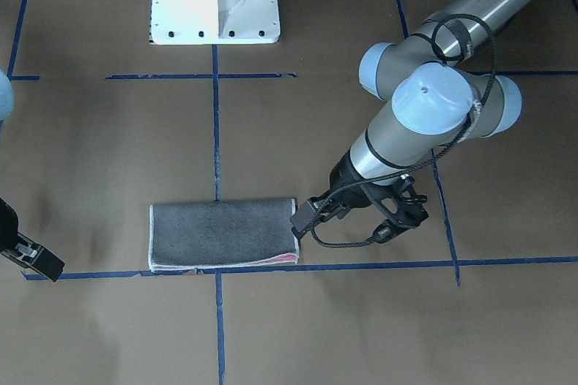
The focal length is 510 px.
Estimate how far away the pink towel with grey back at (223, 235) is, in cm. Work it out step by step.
Endpoints: (222, 202), (224, 268)
True size ≈ 11.4 cm
Apparent size = √((224 - 222)² + (268 - 202)²) = 66 px
Distance = focal length × true size / apparent size = 510 × 11.4 / 66 = 88.1 cm
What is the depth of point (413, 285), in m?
0.839
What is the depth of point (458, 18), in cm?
70.3
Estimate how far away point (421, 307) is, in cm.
82.0
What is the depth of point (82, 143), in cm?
92.1
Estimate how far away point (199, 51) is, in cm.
102.3
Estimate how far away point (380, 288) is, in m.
0.834
